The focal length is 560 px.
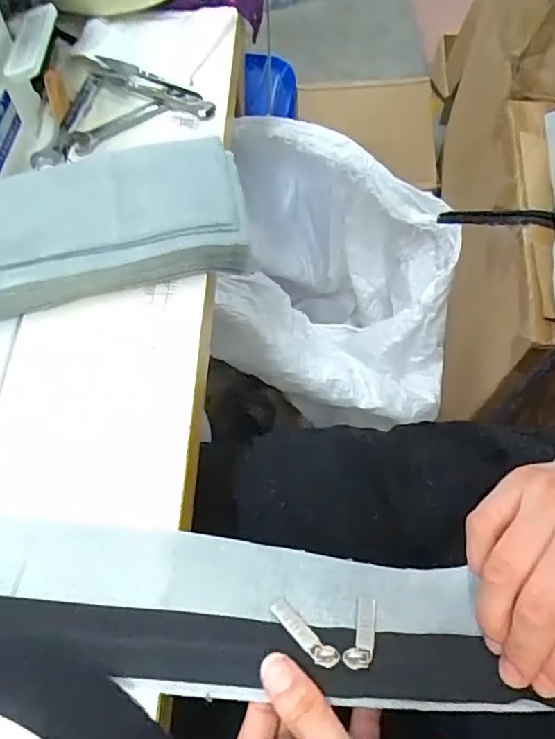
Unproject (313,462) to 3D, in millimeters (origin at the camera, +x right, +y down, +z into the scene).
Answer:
(31, 80, 481)

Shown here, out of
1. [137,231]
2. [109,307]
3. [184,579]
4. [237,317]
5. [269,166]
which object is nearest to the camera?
[184,579]

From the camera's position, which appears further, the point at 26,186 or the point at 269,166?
the point at 269,166

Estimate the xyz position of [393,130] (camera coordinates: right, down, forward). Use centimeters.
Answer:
(28.2, -58.3, 136.0)

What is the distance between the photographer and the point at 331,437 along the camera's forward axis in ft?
1.68

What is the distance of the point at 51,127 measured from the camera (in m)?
0.45

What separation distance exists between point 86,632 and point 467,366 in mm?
776

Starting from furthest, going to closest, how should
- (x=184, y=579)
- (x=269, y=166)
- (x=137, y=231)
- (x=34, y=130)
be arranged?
1. (x=269, y=166)
2. (x=34, y=130)
3. (x=137, y=231)
4. (x=184, y=579)

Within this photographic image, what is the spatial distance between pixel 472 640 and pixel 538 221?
557 millimetres

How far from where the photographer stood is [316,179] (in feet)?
2.55

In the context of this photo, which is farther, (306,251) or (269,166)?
(306,251)

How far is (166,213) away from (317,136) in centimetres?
40.5

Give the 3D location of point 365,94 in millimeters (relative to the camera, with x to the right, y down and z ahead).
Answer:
(192, -603, 1221)

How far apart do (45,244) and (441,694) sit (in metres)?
0.33

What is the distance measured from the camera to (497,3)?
783 mm

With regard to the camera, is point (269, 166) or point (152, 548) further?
point (269, 166)

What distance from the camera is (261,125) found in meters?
0.67

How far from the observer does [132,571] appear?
298mm

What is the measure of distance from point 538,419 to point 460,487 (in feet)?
1.07

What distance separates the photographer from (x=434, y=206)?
77.3 centimetres

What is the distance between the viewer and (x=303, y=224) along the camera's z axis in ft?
2.74

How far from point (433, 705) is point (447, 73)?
1463mm

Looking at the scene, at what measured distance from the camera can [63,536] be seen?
308mm
